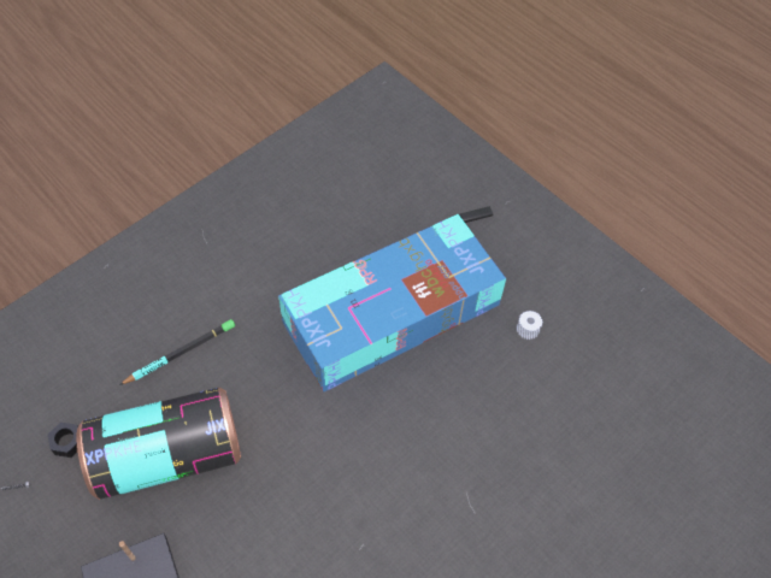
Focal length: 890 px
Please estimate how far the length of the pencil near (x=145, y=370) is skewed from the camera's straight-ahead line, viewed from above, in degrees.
53
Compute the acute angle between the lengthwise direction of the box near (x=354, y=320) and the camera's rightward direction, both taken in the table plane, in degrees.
30
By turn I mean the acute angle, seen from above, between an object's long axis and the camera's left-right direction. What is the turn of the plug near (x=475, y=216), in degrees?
18
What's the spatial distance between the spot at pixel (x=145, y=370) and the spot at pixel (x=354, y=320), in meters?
0.196
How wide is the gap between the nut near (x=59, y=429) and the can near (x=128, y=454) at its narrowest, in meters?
0.009
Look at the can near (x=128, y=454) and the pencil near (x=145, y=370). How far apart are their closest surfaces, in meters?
0.050
